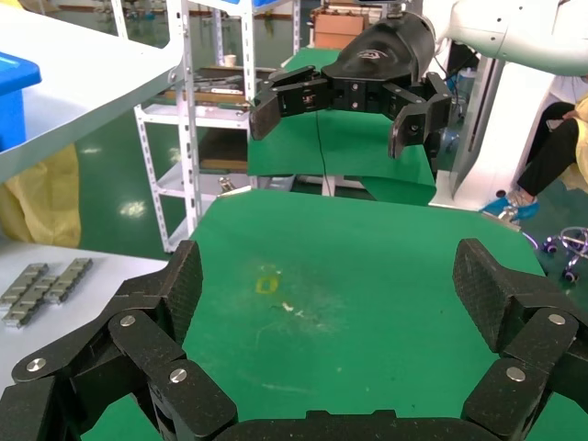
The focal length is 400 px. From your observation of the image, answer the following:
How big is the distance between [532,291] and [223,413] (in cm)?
9.6

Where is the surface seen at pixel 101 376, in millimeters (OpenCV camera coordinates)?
(-48, 39, 99)

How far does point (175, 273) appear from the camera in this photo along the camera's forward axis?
0.429ft

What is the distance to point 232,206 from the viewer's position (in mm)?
724

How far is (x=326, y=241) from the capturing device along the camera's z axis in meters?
0.652

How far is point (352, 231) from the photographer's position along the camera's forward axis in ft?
2.232

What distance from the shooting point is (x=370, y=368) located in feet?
1.480

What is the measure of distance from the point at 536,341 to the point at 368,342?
407 millimetres

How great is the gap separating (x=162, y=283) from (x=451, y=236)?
2.103 ft

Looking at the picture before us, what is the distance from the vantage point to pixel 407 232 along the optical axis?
2.251 ft

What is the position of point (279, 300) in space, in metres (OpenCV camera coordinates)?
(-0.019, 0.108, 0.534)

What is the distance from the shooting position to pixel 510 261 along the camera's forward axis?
0.631 meters

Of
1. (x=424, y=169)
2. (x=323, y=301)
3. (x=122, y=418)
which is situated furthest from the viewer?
(x=424, y=169)

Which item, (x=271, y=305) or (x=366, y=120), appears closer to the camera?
(x=271, y=305)

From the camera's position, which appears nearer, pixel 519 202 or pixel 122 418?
pixel 122 418

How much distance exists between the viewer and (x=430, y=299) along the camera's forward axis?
550 millimetres

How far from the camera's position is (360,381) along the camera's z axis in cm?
43.7

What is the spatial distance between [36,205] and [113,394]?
69.2 cm

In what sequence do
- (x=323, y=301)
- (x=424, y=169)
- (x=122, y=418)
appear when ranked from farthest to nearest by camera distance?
(x=424, y=169) > (x=323, y=301) > (x=122, y=418)

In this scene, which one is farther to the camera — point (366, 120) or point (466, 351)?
point (366, 120)

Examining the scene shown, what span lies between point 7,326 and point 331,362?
1.495 ft

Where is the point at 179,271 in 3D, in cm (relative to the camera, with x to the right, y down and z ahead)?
(-3.8, 1.7, 13.3)

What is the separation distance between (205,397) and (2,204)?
0.763m
